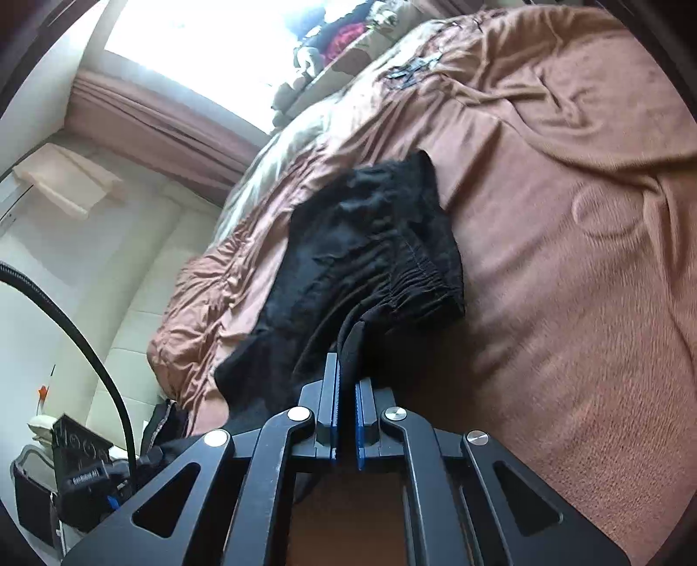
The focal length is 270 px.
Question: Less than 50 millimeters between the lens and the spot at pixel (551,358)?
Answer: no

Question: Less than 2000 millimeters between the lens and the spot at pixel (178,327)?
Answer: yes

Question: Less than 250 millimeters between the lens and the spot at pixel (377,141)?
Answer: no

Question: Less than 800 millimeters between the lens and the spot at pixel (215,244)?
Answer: no

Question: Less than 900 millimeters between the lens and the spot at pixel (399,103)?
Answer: yes

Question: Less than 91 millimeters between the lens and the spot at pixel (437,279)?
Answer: no

